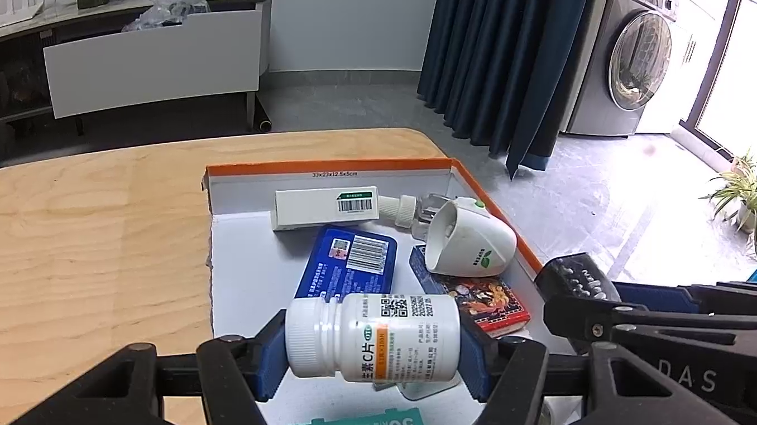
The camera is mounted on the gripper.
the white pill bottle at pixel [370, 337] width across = 3 cm
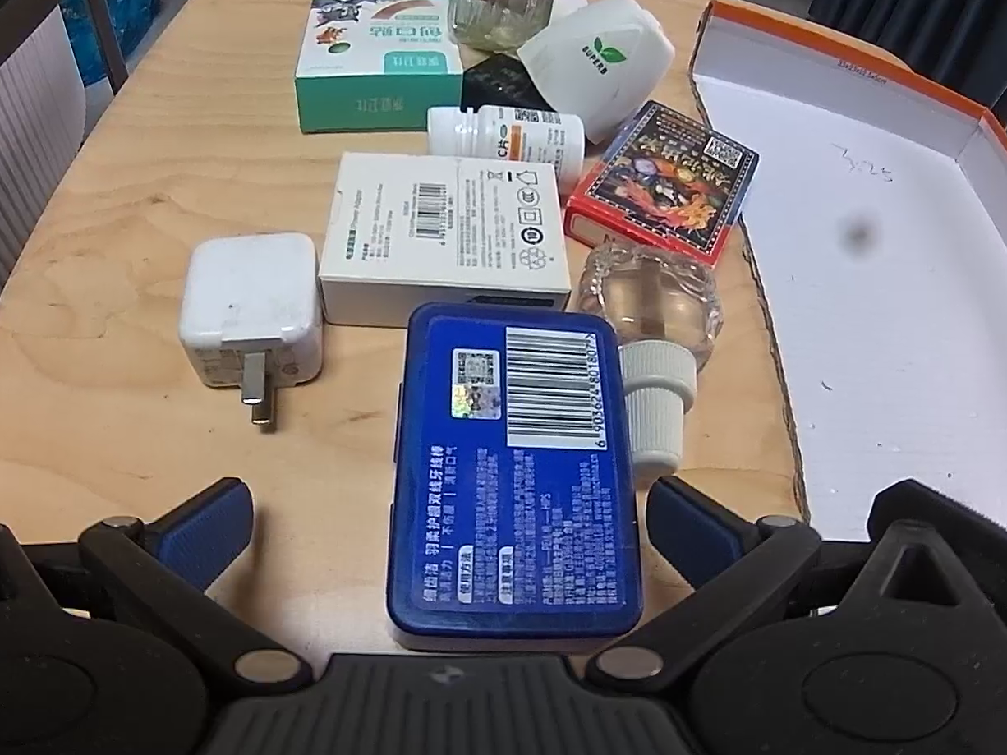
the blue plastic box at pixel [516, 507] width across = 5 cm
